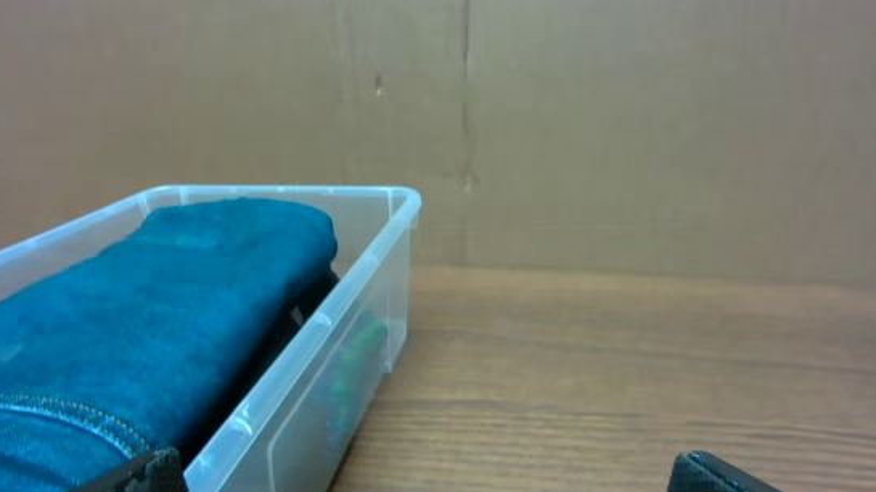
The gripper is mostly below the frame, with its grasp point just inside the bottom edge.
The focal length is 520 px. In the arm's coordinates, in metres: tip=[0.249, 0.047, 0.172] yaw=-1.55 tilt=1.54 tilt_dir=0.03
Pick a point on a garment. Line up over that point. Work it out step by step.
Garment: pixel (77, 380)
Spot straight below the gripper: below the picture
Offset right in the picture ≈ -0.163 m
Offset up in the picture ≈ 0.122 m
Picture right, in the arm's axes = (cos(yaw), sin(yaw)) = (cos(-1.55), sin(-1.55)) = (0.021, -1.000)
Picture up, in the arm's axes = (-sin(yaw), cos(yaw)) = (1.000, 0.021)
Move = offset right × picture right + offset up × picture up = -0.163 × (0.021, -1.000) + 0.122 × (1.000, 0.021) = (0.119, 0.166) m
Target = tip + move = (0.249, 0.047) + (0.119, 0.166) = (0.368, 0.213) m
Length of the move = √(0.119² + 0.166²) = 0.204 m
Lined up to begin with (within 0.02 m)? 0.204 ≥ 0.02, so no
